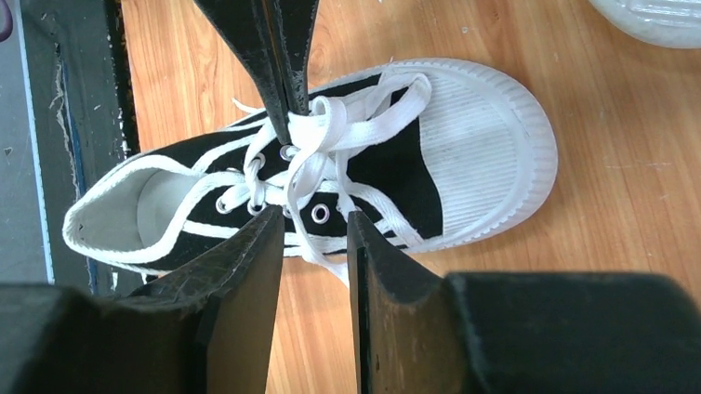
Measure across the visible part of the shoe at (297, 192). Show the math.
True size ≈ 22.5 cm
Edges: (87, 256), (545, 117)
Size in the image = √((545 − 87)² + (256 − 117)²) = 479 px
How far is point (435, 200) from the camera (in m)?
0.166
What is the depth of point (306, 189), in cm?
17.1
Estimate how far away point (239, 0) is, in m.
0.108
